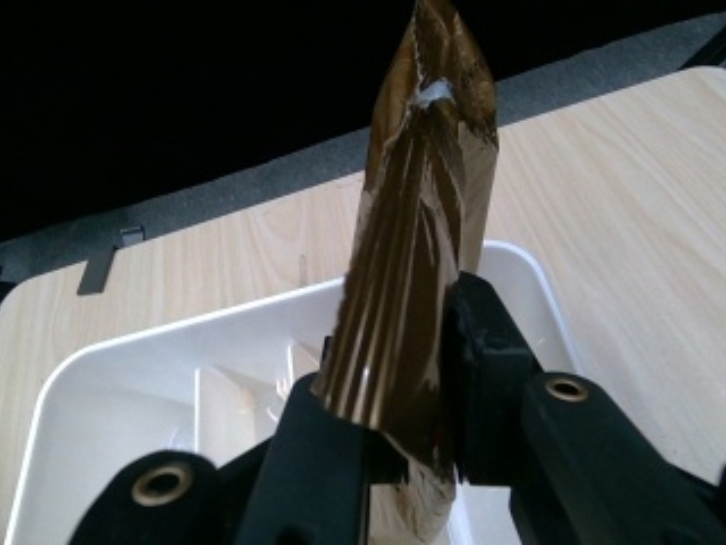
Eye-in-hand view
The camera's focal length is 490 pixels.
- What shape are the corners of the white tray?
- Rounded
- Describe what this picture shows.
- A black robotic gripper holds a shiny brown foil packet above a white divided tray on a light wooden table.
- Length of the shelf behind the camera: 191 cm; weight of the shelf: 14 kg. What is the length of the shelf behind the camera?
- 191 cm
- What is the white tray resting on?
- A light wood-grain tabletop
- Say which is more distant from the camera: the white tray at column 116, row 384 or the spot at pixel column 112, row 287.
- the spot at pixel column 112, row 287
